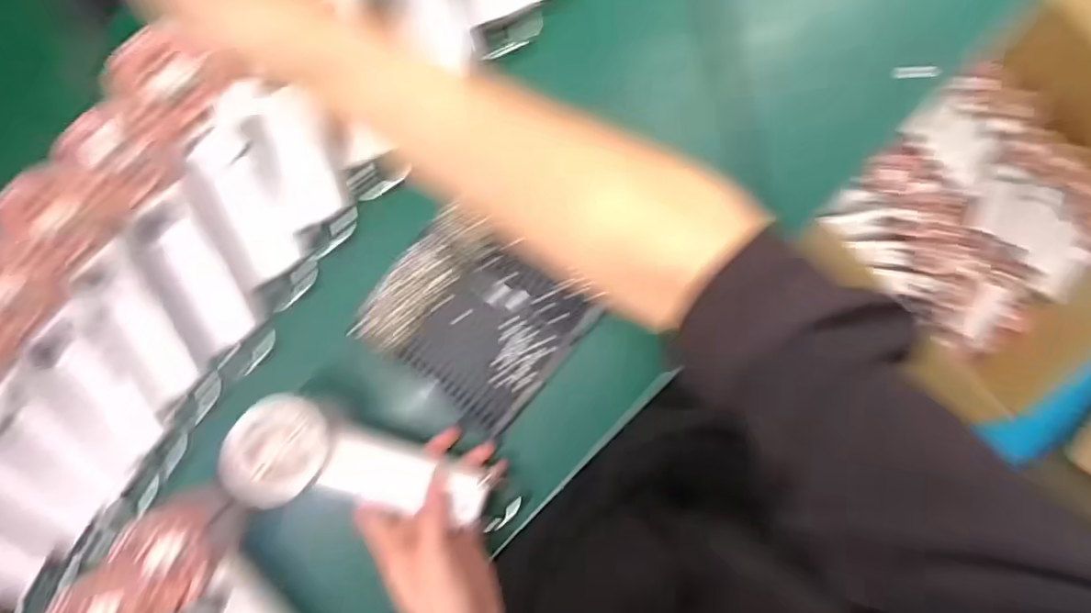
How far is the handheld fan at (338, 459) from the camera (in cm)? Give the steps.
Endpoints: (219, 452), (490, 477)
Physical span ≈ 19.0 cm
Apparent span = √((490 − 219)² + (477 − 452)²) = 272 px
Focal length ≈ 560 px
Distance from the camera = focal length × physical span / apparent span = 560 × 19.0 / 272 = 39.1 cm
